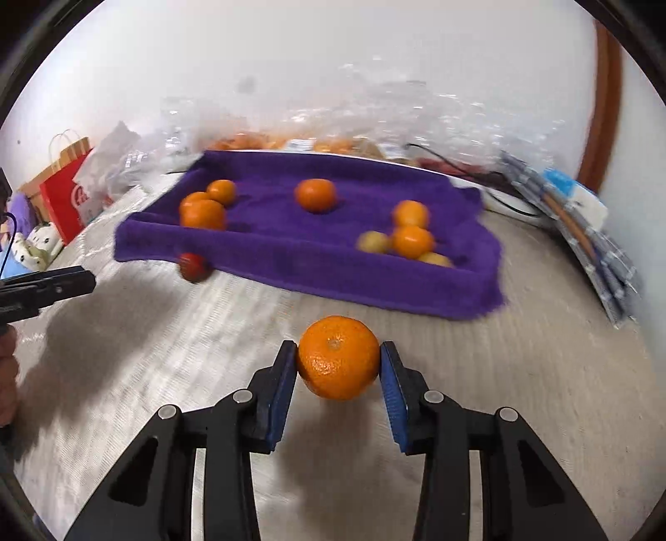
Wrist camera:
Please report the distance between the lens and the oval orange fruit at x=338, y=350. approx. 10.5cm
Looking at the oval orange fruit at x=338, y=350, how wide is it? approx. 3.6cm
